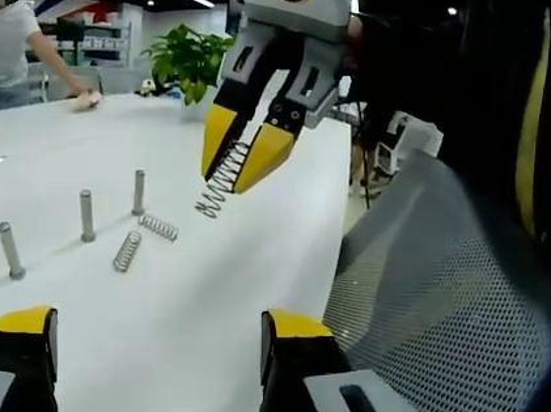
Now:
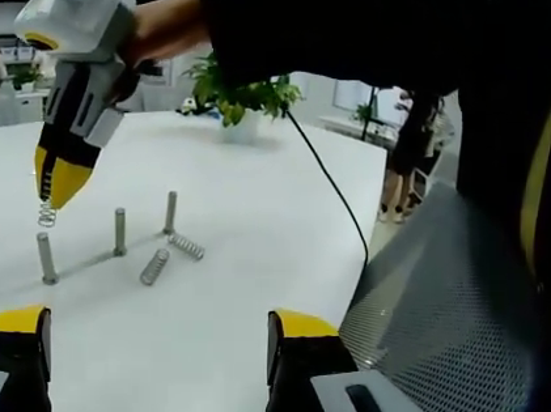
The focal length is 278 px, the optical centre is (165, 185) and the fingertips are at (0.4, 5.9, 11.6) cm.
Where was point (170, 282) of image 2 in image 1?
[144, 266]
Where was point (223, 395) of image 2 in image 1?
[213, 386]
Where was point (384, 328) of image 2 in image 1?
[367, 305]
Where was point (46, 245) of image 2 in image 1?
[9, 236]
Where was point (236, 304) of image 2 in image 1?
[216, 285]
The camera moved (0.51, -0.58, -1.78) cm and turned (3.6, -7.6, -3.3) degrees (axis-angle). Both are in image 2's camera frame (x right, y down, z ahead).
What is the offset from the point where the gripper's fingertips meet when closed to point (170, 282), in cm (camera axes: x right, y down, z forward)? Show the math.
Same point in image 1: (144, 266)
Lens distortion: small
With the camera's turn undone = (144, 266) rotated by (-3.6, 7.6, 3.3) degrees = (176, 285)
Shift in x = 176 - 170 = 6 px, too small to triangulate
Depth: about 28.3 cm
Right of the camera: about 0.5 cm
Down from the camera: about 10.3 cm
From the fingertips = (right, down, depth) - fingertips = (0.5, 10.3, 28.3) - (0.4, 5.9, 11.6) = (0.1, 4.4, 16.7) cm
Between the fingers? no
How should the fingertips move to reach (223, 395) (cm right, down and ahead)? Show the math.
Same point in image 1: (213, 386)
Lens distortion: too large to triangulate
Depth: about 16.0 cm
Right of the camera: about 4.3 cm
Down from the camera: about 15.7 cm
From the fingertips = (right, down, depth) - fingertips = (4.3, 15.7, 16.0) - (0.4, 5.9, 11.6) = (3.9, 9.8, 4.4) cm
Between the fingers? no
